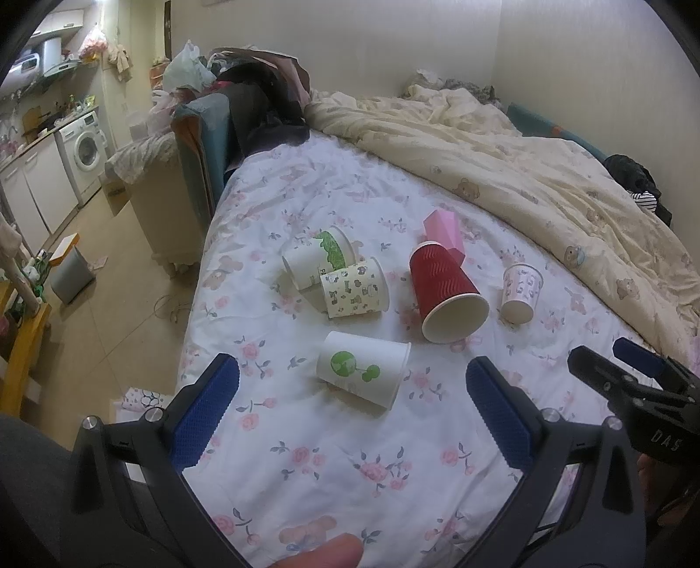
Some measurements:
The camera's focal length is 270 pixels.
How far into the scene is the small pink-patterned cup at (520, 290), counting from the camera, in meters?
Approximately 0.333 m.
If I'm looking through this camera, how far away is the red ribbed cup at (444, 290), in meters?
Approximately 0.292 m.
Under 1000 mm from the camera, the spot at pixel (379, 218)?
Yes.
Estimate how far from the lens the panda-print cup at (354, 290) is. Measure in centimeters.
Approximately 30.6 cm.
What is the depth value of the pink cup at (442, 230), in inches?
Approximately 16.7 in.
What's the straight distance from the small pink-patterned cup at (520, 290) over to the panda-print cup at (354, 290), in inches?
Approximately 9.5 in.
